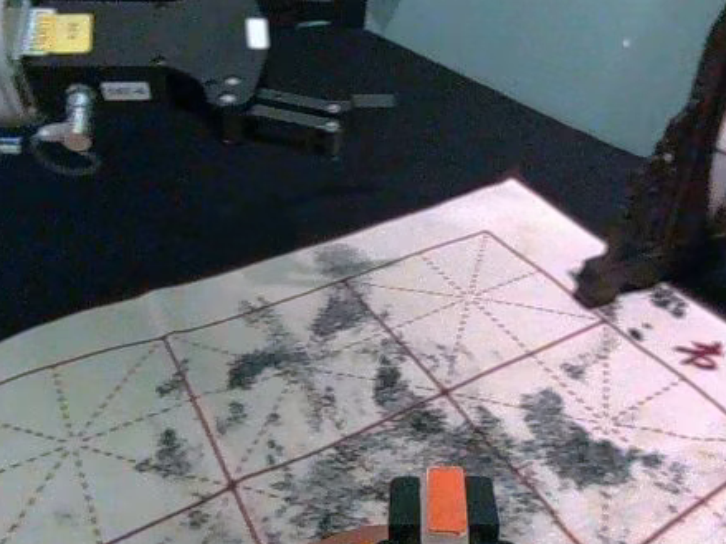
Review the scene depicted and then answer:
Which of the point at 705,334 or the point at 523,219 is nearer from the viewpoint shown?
the point at 705,334

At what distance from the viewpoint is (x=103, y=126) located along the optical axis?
1.738 feet

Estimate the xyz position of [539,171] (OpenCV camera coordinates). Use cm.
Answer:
(12.6, -7.2, 45.8)

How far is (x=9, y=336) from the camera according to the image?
32.8 centimetres

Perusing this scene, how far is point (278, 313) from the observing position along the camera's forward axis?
0.338 metres

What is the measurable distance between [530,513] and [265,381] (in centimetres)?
13.0

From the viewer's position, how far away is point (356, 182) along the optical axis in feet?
1.478

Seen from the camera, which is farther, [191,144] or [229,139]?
[191,144]

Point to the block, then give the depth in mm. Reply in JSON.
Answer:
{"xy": [445, 506], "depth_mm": 142}

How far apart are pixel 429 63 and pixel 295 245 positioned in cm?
34.4

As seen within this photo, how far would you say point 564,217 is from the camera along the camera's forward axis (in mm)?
404

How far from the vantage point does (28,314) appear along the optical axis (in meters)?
0.341

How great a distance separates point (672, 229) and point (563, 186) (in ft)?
0.407

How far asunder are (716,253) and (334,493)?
0.250 metres

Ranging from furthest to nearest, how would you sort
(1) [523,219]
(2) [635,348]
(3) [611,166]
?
(3) [611,166] > (1) [523,219] > (2) [635,348]

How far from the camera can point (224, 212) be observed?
422mm

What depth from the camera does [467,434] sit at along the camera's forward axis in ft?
0.881

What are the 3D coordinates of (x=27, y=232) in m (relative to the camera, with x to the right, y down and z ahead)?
(-0.201, -0.024, 0.404)
